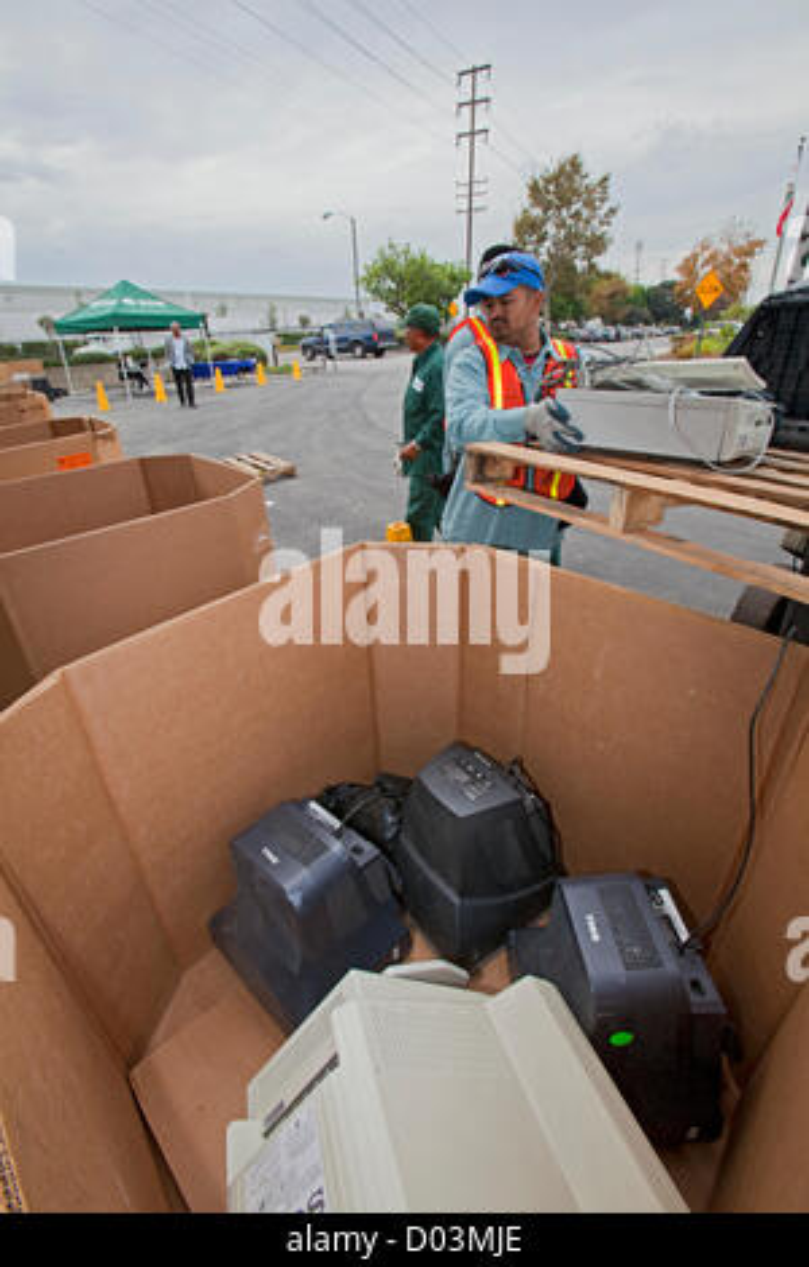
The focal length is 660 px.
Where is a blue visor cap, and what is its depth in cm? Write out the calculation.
Location: (505, 279)
Edge pixels: (465, 295), (540, 265)
Size in pixels = √((540 - 465)² + (295 - 265)²) = 81 px
Actual size ≈ 24.3 cm
Depth = focal length × actual size / size in pixels = 660 × 24.3 / 81 = 198.0 cm
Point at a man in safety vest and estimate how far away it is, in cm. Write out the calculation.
Location: (508, 405)
Edge pixels: (508, 548), (511, 252)
Size in pixels = √((511 - 508)² + (548 - 252)²) = 296 px
Actual size ≈ 94.0 cm
Depth = focal length × actual size / size in pixels = 660 × 94.0 / 296 = 209.6 cm
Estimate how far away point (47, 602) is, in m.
1.909
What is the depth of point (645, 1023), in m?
1.406
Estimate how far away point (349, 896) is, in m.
1.731
